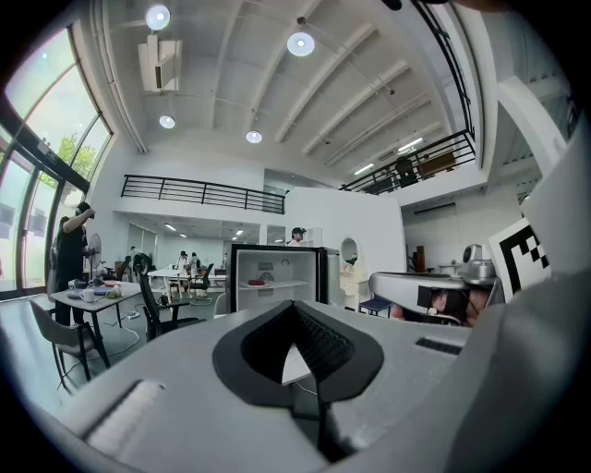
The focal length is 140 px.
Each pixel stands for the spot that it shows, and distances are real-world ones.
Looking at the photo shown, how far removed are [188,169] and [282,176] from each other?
141.16 inches

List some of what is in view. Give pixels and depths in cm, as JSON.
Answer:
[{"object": "fridge", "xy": [272, 278], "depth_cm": 77.2}]

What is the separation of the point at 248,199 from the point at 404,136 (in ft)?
22.106

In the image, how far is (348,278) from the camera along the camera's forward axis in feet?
7.966

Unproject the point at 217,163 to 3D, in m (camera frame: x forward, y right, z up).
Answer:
(4.187, -2.707, 2.480)

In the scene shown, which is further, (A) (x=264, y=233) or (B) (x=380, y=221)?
(A) (x=264, y=233)

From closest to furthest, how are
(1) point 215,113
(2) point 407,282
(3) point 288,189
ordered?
(2) point 407,282 < (1) point 215,113 < (3) point 288,189

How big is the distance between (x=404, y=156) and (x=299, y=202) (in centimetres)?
357.0

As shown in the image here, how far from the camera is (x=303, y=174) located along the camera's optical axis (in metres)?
5.771

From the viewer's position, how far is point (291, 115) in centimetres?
383.4

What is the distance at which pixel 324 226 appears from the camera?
3.340 meters

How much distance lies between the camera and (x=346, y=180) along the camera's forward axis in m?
6.836

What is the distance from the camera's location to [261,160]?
4.988m

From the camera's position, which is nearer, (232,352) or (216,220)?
(232,352)

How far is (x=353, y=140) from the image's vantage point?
4.770m

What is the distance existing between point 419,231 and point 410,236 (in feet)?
0.916

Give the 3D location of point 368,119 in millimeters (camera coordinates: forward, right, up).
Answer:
(3852, 2666, 4151)

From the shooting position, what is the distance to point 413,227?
10.113 feet
